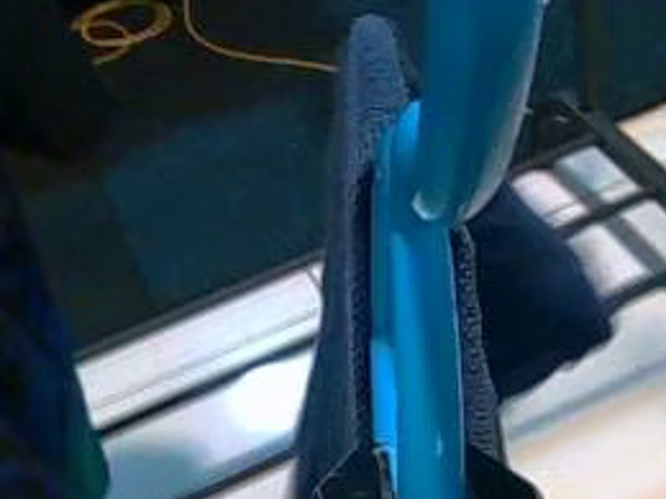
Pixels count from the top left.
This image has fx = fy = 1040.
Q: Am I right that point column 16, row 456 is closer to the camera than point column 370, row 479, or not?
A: nope
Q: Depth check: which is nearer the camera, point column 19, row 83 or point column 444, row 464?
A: point column 444, row 464
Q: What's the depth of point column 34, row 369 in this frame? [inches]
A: about 29.8 inches
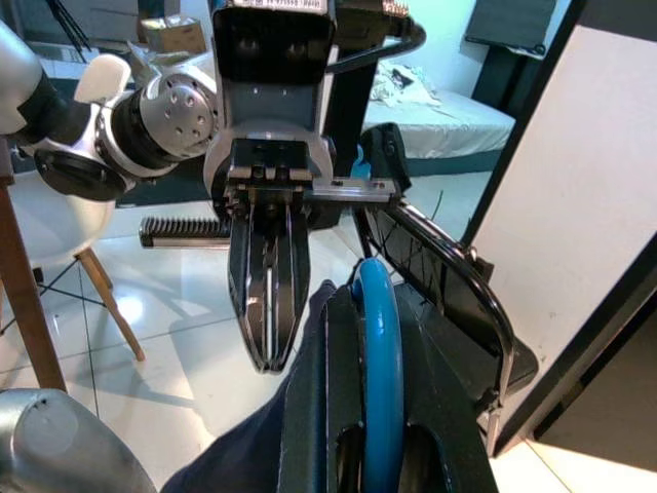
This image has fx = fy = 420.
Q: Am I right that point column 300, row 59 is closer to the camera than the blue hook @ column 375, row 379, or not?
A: nope
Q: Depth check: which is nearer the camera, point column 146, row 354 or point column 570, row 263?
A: point column 570, row 263
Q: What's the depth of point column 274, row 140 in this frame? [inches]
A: about 7.6 inches
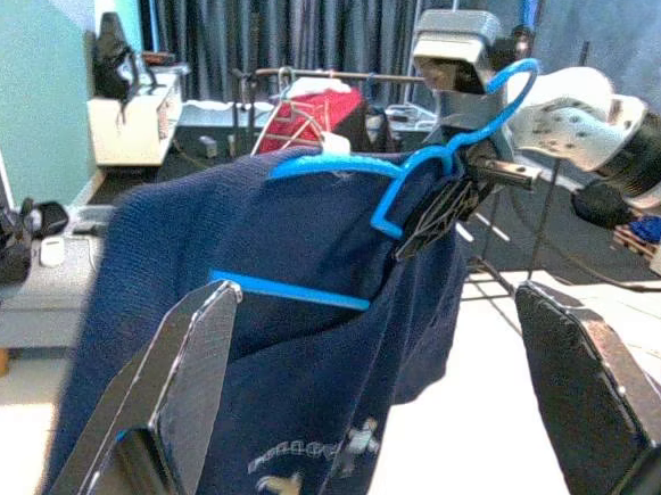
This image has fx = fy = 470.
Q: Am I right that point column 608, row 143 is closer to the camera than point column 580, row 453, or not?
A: nope
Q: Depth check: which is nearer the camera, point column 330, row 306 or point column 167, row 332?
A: point column 167, row 332
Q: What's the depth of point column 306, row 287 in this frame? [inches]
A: about 11.2 inches
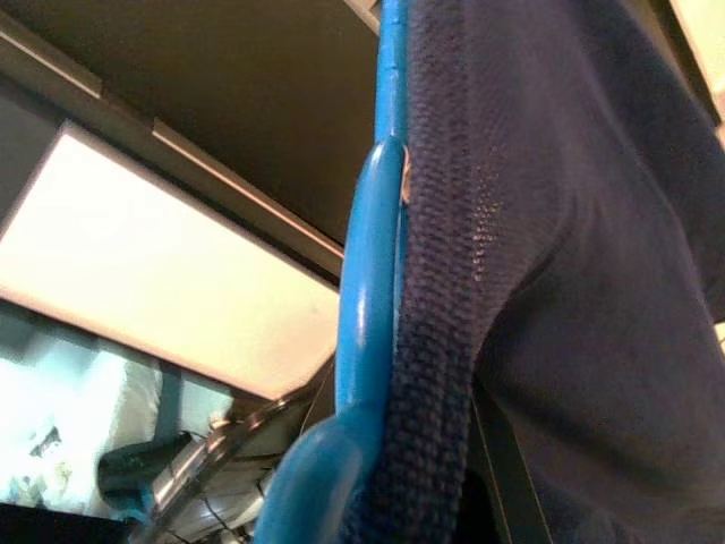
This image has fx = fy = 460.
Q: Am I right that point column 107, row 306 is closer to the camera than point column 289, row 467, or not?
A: nope
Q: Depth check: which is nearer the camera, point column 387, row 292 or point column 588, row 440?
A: point column 387, row 292
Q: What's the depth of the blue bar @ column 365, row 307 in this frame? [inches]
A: about 2.7 inches
